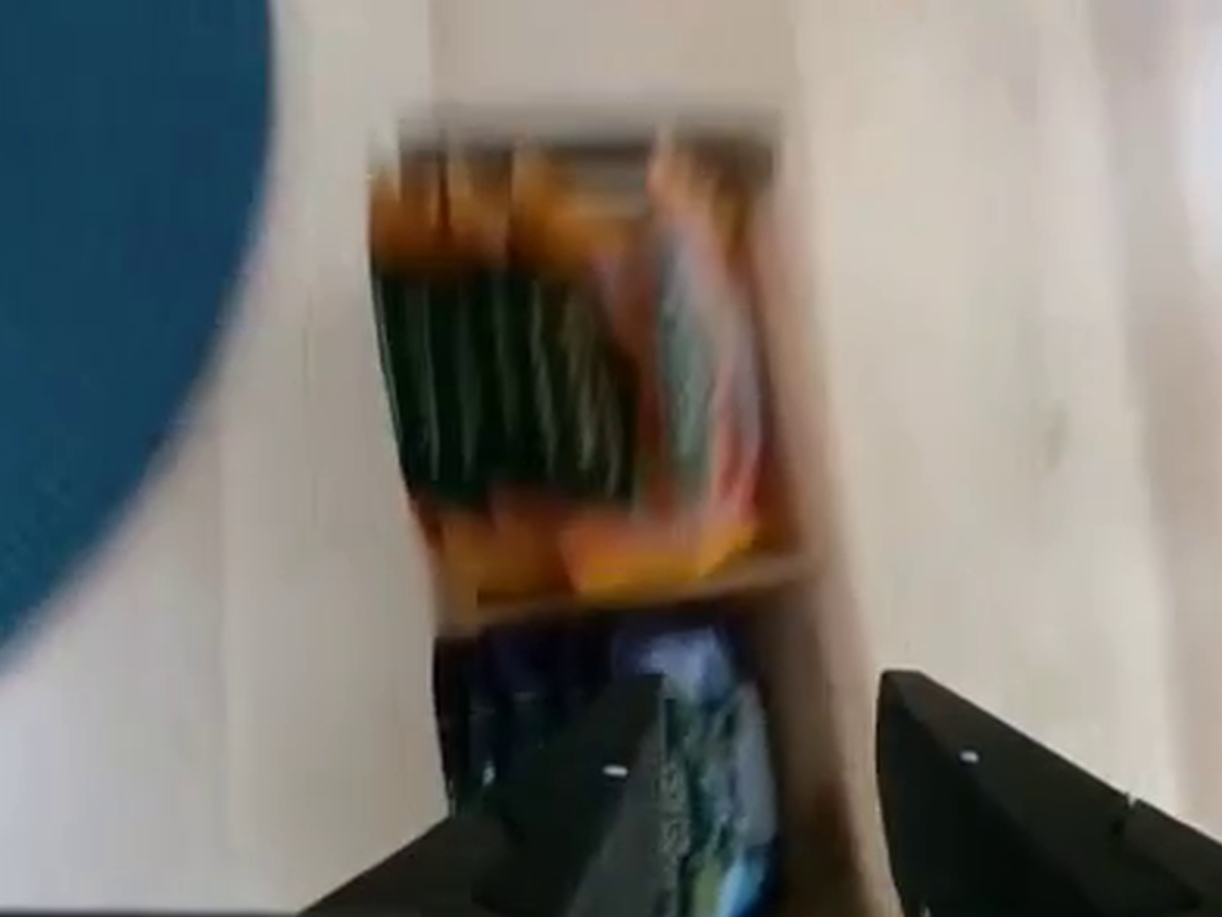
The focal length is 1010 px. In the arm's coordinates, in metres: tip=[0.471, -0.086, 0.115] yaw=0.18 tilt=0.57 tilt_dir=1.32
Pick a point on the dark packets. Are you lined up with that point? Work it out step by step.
Dark packets: pixel (693, 756)
Going straight down, the gripper lands at: (596, 719)
Error right in the image ≈ 0.010 m
Error up in the image ≈ -0.006 m
Image right, in the arm's axes = (cos(yaw), sin(yaw)) = (cos(0.18), sin(0.18)) = (0.984, 0.179)
Image up, in the arm's axes = (-sin(yaw), cos(yaw)) = (-0.179, 0.984)
Move = error right · image right + error up · image up = 0.010 · (0.984, 0.179) + (-0.006) · (-0.179, 0.984) = (0.011, -0.004) m
New position = tip + move = (0.471, -0.086) + (0.011, -0.004) = (0.482, -0.090) m
Length of the move = √(0.011² + (-0.004)²) = 0.012 m
Lined up (within 0.02 m)? 0.012 < 0.02, so yes
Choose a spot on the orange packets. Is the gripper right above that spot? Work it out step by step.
Orange packets: pixel (568, 366)
Going straight down, the gripper lands at: (596, 719)
Error right in the image ≈ -0.016 m
Error up in the image ≈ 0.056 m
Image right, in the arm's axes = (cos(yaw), sin(yaw)) = (cos(0.18), sin(0.18)) = (0.984, 0.179)
Image up, in the arm's axes = (-sin(yaw), cos(yaw)) = (-0.179, 0.984)
Move = error right · image right + error up · image up = -0.016 · (0.984, 0.179) + 0.056 · (-0.179, 0.984) = (-0.026, 0.052) m
New position = tip + move = (0.471, -0.086) + (-0.026, 0.052) = (0.445, -0.034) m
Length of the move = √((-0.026)² + 0.052²) = 0.058 m
Lined up (within 0.02 m)? 0.058 ≥ 0.02, so no
